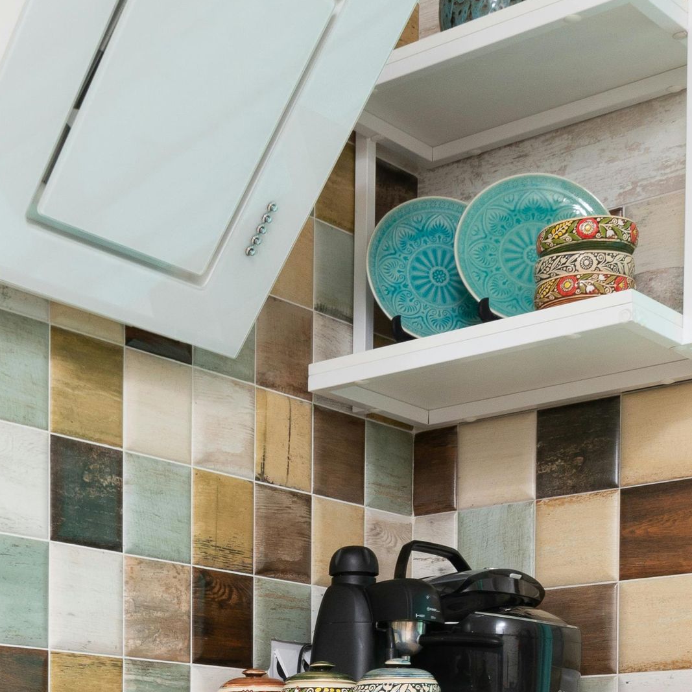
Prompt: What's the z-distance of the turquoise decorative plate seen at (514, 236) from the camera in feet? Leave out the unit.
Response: 10.7

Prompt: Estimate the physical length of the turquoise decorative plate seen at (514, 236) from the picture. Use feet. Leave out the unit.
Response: 0.7

